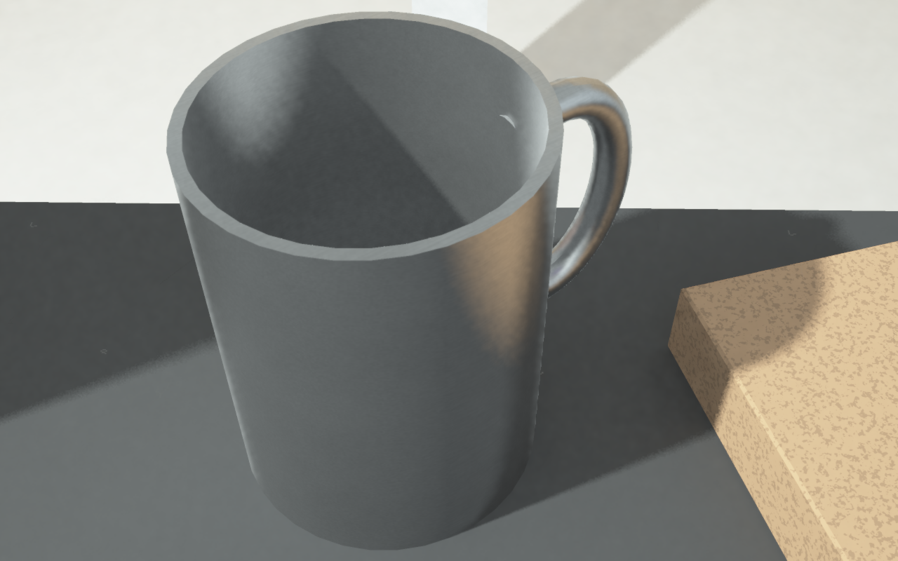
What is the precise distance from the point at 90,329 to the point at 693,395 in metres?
0.176

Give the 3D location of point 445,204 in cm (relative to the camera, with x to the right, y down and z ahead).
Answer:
(-0.1, -2.0, 26.6)

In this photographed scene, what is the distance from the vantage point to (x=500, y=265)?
193 mm

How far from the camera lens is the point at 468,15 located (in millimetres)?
1466

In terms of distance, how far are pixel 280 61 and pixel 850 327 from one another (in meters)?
0.160

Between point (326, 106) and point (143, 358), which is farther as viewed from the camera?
point (143, 358)

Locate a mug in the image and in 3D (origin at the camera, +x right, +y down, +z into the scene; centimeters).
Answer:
(398, 336), at (-1.0, 1.1, 19.3)

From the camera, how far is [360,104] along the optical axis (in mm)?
246

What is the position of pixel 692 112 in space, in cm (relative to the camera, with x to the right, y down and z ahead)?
(43.4, -30.0, 182.3)

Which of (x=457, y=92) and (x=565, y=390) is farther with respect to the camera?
(x=565, y=390)

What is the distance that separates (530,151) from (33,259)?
0.588ft

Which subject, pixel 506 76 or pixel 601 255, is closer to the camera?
pixel 506 76

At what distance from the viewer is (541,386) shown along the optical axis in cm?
28.7

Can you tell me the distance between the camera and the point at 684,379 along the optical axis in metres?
0.288

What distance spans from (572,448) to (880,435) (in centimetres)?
7.6

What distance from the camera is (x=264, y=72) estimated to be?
0.748 ft

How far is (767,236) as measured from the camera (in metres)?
0.327

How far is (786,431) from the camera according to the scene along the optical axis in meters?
0.245
